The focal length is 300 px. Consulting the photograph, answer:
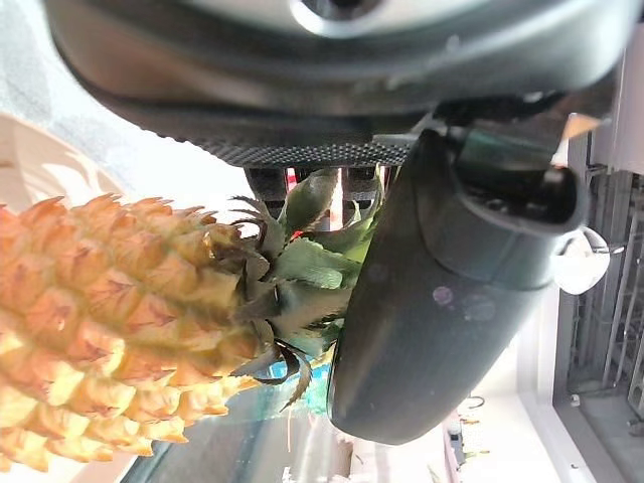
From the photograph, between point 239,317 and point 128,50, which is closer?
point 128,50

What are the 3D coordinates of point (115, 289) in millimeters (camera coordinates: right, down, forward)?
(-61, 8, 85)

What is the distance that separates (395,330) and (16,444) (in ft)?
0.358

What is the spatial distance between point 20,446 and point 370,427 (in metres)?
0.100

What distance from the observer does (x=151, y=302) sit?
87 millimetres

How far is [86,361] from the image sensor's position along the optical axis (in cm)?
8.0

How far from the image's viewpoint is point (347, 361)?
78 mm

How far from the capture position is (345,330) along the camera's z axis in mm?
79

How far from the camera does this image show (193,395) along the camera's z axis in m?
0.096

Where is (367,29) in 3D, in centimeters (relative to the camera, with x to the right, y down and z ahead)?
(0.5, -3.1, 4.1)

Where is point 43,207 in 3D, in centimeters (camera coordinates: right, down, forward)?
(-9.3, -1.7, 9.7)

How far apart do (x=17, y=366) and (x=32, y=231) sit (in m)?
0.038

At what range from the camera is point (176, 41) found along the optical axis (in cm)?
4.2

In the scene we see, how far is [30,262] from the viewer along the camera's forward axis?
3.17 inches

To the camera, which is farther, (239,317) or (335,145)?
(239,317)

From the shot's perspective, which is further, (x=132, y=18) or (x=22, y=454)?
(x=22, y=454)

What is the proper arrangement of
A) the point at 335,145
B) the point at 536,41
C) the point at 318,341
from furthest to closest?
the point at 318,341 → the point at 335,145 → the point at 536,41

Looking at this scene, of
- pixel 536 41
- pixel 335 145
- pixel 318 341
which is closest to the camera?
pixel 536 41

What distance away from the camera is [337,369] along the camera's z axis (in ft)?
0.275

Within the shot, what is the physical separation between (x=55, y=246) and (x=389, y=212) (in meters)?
0.094

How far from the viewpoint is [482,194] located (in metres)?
0.054

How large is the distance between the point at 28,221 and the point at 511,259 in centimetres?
14.1

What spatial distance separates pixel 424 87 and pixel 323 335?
0.224ft
